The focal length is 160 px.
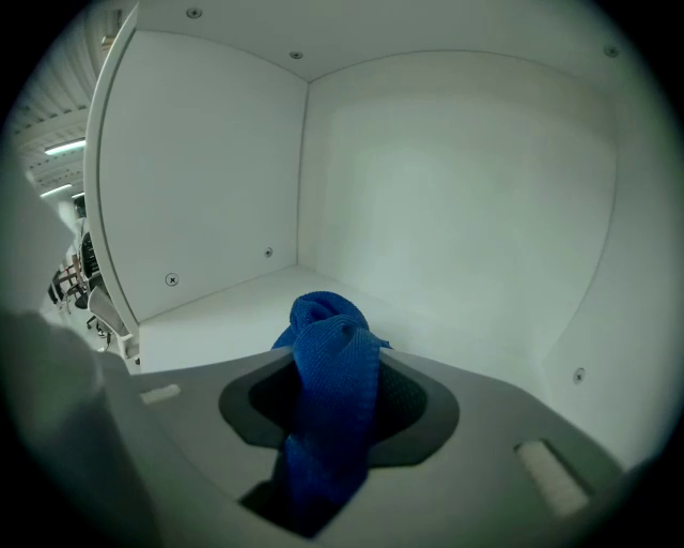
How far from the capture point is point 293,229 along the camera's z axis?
254 millimetres

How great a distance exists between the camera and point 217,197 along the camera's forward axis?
0.490 ft

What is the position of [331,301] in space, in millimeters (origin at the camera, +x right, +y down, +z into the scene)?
(-6, 21, 107)

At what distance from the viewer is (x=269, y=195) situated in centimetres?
20.3

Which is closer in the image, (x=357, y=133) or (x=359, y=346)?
(x=359, y=346)

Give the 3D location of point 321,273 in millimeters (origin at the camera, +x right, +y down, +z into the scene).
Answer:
(-32, 6, 257)

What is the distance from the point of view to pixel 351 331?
95 mm

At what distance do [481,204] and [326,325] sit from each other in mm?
166

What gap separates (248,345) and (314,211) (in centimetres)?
19.1

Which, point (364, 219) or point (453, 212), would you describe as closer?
point (453, 212)

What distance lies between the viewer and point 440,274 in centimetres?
15.4

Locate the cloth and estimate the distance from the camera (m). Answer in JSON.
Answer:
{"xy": [333, 364], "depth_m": 0.077}

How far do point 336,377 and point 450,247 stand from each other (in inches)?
5.97

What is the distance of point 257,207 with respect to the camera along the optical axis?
7.63 inches

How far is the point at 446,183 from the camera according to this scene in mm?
127

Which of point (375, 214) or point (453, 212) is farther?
point (375, 214)

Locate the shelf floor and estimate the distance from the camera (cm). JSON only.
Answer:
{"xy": [219, 316], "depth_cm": 15.2}

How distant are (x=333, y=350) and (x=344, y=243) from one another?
15.5 centimetres

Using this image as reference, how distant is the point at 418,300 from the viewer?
0.578 feet
